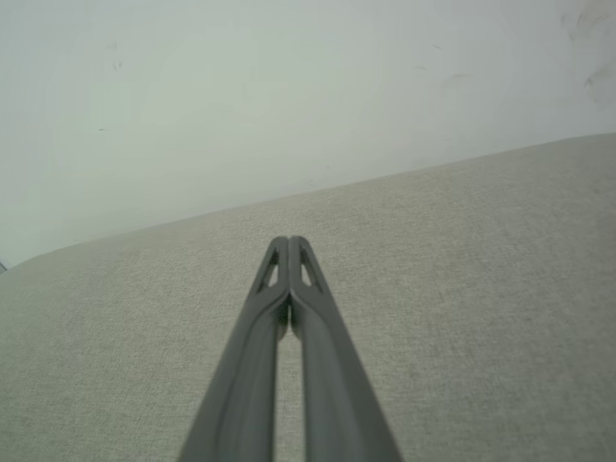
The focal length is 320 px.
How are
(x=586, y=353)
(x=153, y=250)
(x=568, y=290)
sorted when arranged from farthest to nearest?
(x=153, y=250) > (x=568, y=290) > (x=586, y=353)

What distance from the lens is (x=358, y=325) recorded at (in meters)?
0.226

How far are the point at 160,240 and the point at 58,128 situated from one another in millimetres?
409

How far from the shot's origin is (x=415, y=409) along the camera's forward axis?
17.3 cm

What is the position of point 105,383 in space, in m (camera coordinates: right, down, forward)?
(-0.163, 0.123, 0.238)

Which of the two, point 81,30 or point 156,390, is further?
point 81,30

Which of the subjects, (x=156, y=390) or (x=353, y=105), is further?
(x=353, y=105)

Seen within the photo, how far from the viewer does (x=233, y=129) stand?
56.9 cm

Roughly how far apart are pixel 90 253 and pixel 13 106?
39.8 cm

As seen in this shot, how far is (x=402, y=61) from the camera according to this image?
0.489 meters

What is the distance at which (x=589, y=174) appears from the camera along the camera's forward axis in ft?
1.005

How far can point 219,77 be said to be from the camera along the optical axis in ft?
1.714

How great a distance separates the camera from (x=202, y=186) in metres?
0.640

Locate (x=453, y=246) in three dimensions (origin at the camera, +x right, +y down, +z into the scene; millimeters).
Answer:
(120, 12, 268)

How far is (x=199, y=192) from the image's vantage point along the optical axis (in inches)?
25.56

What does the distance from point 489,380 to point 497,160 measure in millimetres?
296

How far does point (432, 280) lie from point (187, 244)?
299 mm

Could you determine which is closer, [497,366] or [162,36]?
[497,366]

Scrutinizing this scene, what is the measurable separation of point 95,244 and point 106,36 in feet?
1.187

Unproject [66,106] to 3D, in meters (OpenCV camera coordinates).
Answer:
(-0.476, -0.247, 0.571)

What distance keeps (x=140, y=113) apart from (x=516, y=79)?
25.35 inches

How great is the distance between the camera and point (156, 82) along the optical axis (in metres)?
0.534

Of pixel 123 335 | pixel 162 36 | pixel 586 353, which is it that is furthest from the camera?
pixel 162 36
